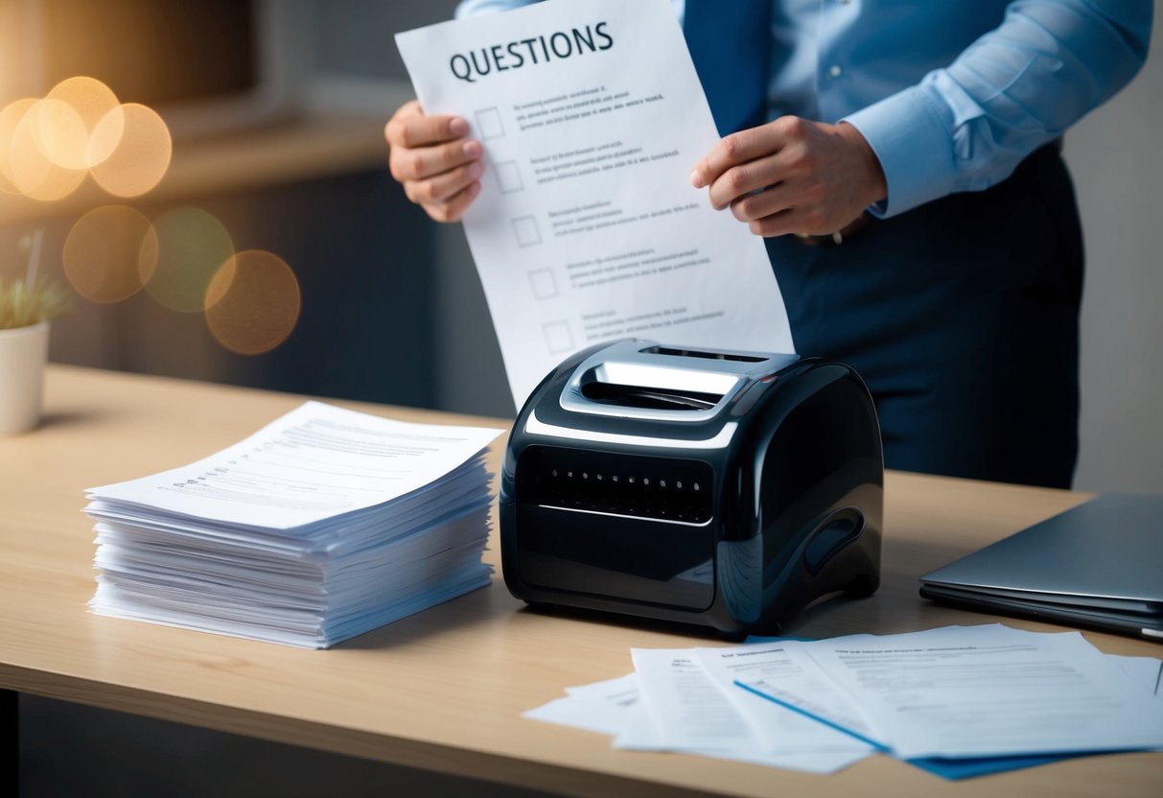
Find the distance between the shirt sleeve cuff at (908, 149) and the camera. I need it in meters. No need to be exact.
about 1.53 meters
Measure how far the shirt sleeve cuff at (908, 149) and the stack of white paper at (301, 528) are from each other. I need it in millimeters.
about 600 millimeters
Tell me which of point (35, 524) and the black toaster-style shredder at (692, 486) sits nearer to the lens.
the black toaster-style shredder at (692, 486)
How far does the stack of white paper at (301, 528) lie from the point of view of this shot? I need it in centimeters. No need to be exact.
about 122 centimeters
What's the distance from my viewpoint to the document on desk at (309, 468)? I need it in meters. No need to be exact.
about 1.35 meters
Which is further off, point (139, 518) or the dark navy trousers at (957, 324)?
the dark navy trousers at (957, 324)
